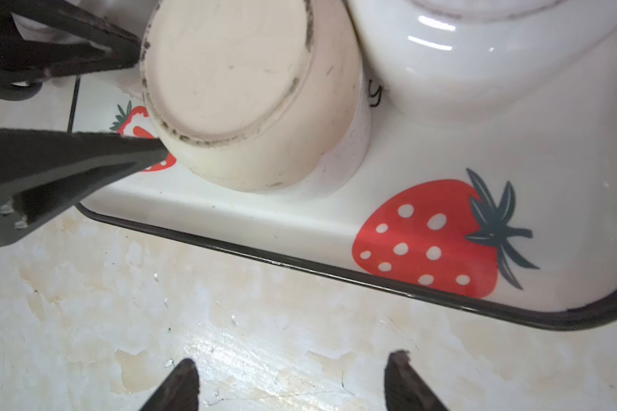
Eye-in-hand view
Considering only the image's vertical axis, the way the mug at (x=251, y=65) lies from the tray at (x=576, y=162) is up.
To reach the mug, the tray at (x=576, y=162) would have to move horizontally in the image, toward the left.
